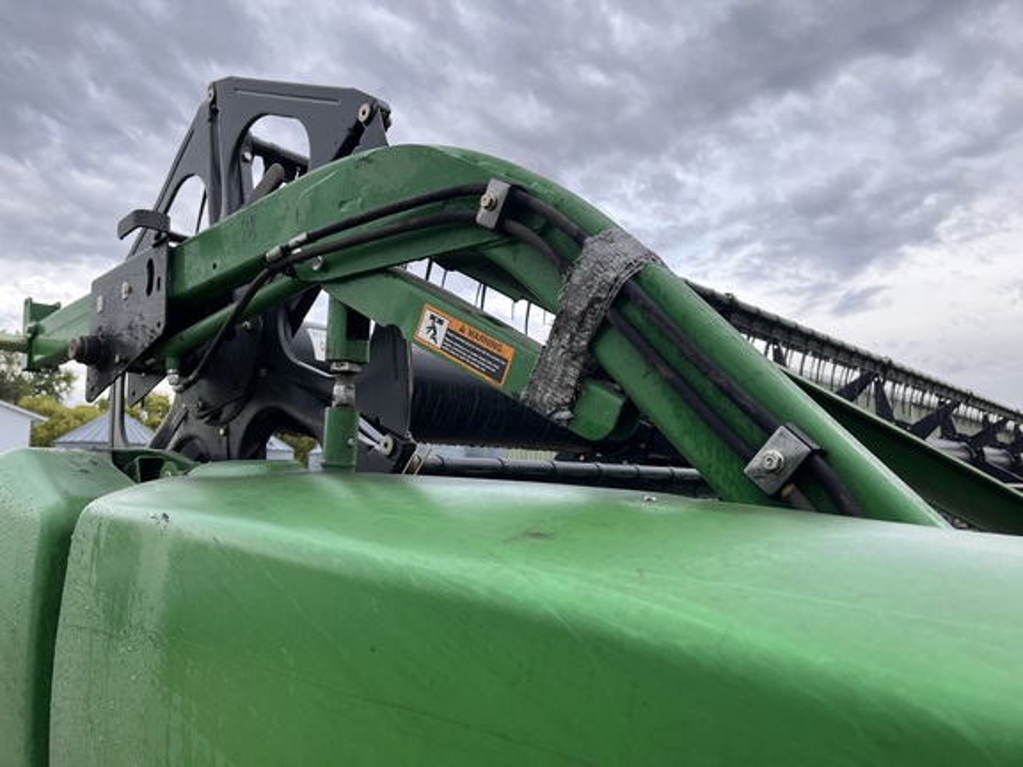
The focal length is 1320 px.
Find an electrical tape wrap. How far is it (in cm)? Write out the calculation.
Pixel: (581, 318)
Edges: (539, 412), (622, 229)
Size in the image = sqrt((622 - 539)**2 + (412 - 229)**2) = 201 px
True size ~ 28.4 cm
Depth = focal length * true size / size in the image = 1320 * 28.4 / 201 = 186.5 cm
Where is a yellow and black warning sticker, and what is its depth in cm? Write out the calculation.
Pixel: (464, 345)
Edges: (420, 318), (507, 370)
Size in the image = sqrt((507 - 420)**2 + (370 - 318)**2) = 101 px
True size ~ 15.6 cm
Depth = focal length * true size / size in the image = 1320 * 15.6 / 101 = 203.9 cm
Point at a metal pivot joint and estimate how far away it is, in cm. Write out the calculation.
Pixel: (343, 384)
Edges: (340, 469), (347, 308)
Size in the image = sqrt((347 - 340)**2 + (469 - 308)**2) = 161 px
True size ~ 28.0 cm
Depth = focal length * true size / size in the image = 1320 * 28.0 / 161 = 229.6 cm
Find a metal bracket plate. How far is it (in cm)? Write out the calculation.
Pixel: (126, 315)
Edges: (91, 400), (155, 245)
Size in the image = sqrt((155 - 91)**2 + (400 - 245)**2) = 168 px
True size ~ 34.3 cm
Depth = focal length * true size / size in the image = 1320 * 34.3 / 168 = 269.5 cm
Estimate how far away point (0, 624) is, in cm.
210.1
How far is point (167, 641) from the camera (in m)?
1.78
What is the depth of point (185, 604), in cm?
176.7
